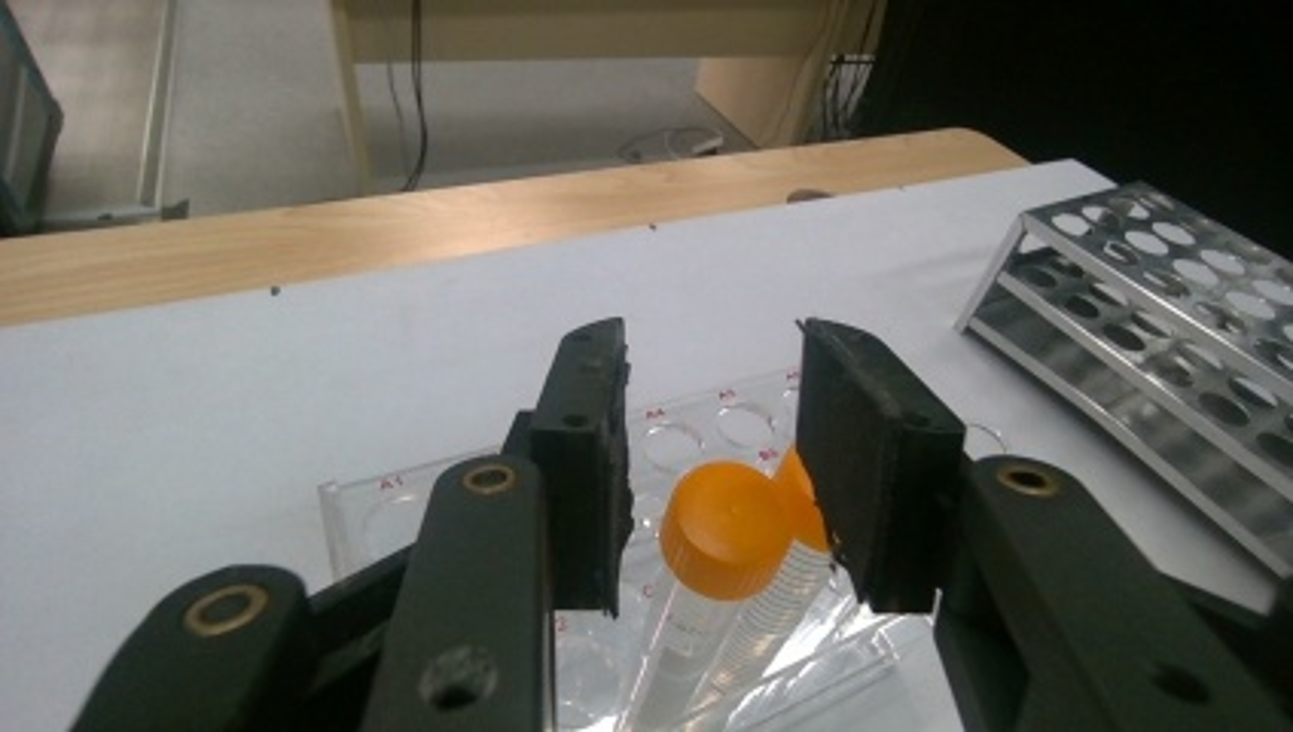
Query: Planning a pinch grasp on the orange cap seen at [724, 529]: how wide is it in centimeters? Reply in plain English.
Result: 2.0 cm wide.
